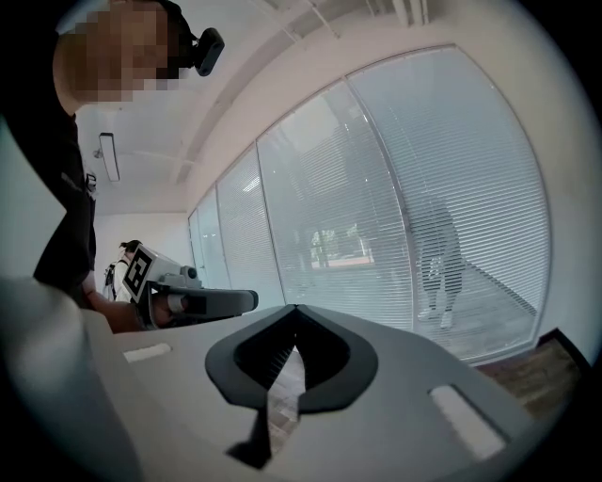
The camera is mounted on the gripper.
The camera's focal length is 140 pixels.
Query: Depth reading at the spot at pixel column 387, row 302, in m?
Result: 0.778
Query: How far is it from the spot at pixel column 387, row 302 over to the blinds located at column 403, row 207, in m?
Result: 0.589
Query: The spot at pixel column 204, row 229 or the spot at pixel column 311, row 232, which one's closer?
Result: spot at pixel column 311, row 232
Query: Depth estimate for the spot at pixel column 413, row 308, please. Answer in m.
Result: 0.677
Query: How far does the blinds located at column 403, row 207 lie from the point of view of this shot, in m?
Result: 0.693
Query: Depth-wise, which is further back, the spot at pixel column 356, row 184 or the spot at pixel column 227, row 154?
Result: spot at pixel column 227, row 154
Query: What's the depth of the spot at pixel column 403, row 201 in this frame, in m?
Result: 0.692
